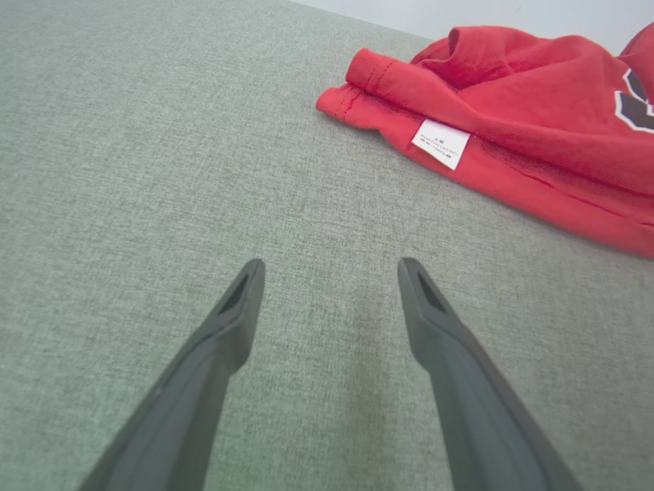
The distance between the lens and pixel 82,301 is 11.7 centimeters.
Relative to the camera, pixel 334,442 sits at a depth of 10.9 centimeters.
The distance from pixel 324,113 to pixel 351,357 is 14.1 centimeters.
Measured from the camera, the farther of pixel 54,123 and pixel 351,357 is pixel 54,123.
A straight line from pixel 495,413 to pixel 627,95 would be 24.9 centimeters long.
